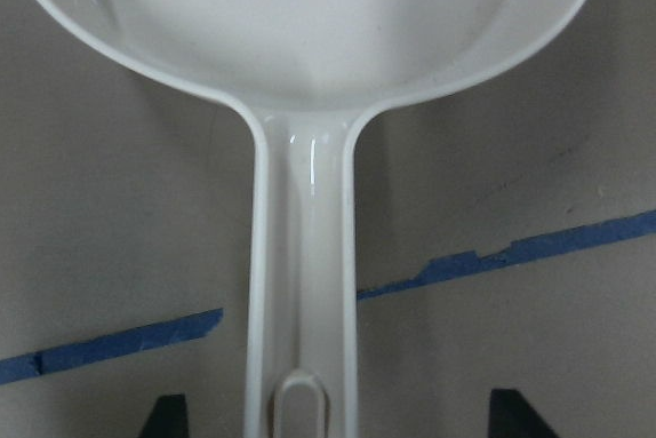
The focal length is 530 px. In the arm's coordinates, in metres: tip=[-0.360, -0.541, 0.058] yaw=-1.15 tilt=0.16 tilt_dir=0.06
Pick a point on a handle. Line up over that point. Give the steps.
Handle: at (303, 286)
Going straight down, the gripper lands at: (334, 409)
Gap right in the image ~ -0.009 m
Gap up in the image ~ 0.037 m
Image right, in the arm's axes = (cos(yaw), sin(yaw)) = (cos(-1.15), sin(-1.15)) = (0.408, -0.913)
Image up, in the arm's axes = (-sin(yaw), cos(yaw)) = (0.913, 0.408)
Move = gap right * image right + gap up * image up = -0.009 * (0.408, -0.913) + 0.037 * (0.913, 0.408) = (0.030, 0.023) m
New position = tip + move = (-0.360, -0.541) + (0.030, 0.023) = (-0.330, -0.518) m
Distance to move = sqrt(0.030**2 + 0.023**2) = 0.038 m
Lined up before the move (within 0.02 m)? 0.038 >= 0.02, so no
